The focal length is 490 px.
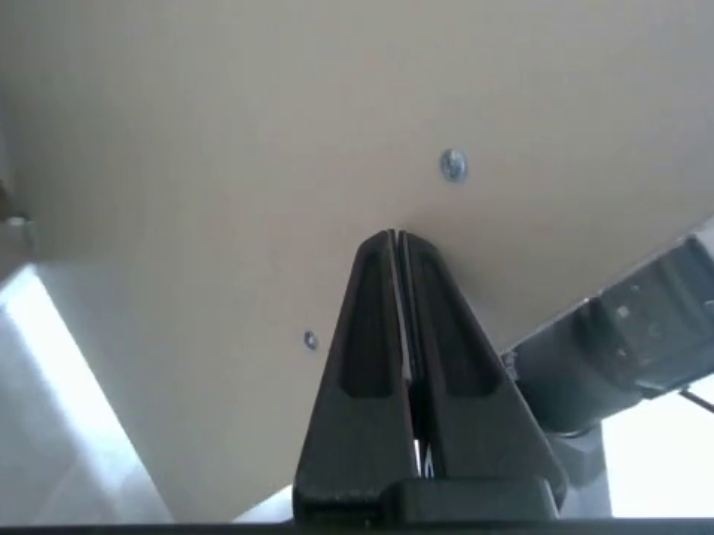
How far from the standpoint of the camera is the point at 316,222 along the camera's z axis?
0.157 metres

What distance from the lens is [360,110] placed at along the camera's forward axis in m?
0.130

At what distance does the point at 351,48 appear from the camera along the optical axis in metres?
0.128

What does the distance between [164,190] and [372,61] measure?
14.1 centimetres

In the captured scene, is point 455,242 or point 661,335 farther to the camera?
point 661,335

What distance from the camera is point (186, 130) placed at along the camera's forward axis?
19.5cm

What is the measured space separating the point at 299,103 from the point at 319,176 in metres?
0.022

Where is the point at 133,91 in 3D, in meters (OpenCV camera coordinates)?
(-0.101, -0.079, 0.218)

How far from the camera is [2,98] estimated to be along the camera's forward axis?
401 millimetres

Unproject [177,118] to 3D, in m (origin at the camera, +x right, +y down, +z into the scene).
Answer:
(-0.073, -0.061, 0.198)

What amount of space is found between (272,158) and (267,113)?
0.014 m

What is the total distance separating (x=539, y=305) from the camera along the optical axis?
111 mm

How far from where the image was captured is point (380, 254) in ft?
0.391

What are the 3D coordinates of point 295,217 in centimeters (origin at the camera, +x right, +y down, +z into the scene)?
(-2.1, -1.7, 16.4)

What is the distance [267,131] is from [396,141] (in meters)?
0.055

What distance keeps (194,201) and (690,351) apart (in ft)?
0.913

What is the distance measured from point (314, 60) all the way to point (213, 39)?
5.0 centimetres

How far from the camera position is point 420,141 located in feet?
0.391

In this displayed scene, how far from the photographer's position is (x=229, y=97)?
0.550ft
